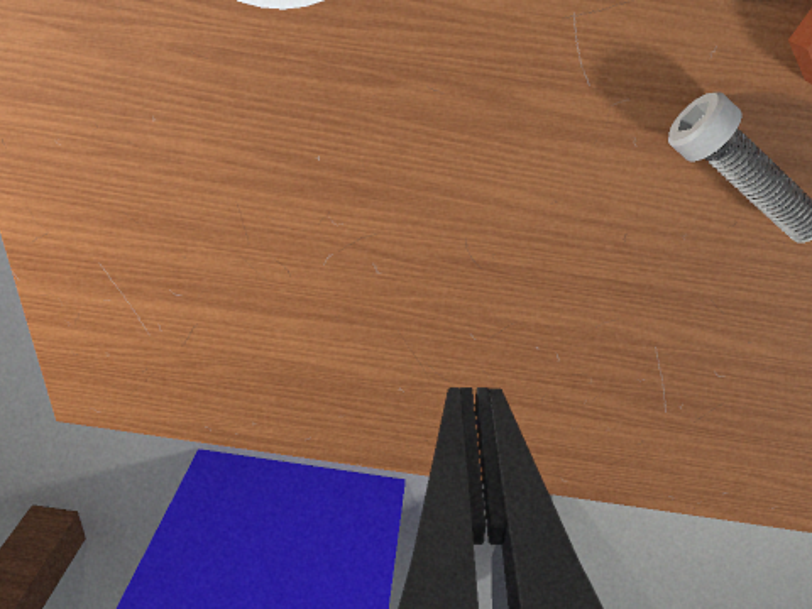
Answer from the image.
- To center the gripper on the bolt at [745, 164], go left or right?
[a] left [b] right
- [b]
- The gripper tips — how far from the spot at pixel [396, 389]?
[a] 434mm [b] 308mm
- [b]
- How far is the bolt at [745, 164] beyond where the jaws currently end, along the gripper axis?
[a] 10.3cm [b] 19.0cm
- [b]
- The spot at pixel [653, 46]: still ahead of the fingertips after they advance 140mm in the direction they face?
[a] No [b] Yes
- [b]
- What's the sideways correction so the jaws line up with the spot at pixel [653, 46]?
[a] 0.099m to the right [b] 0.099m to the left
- [a]
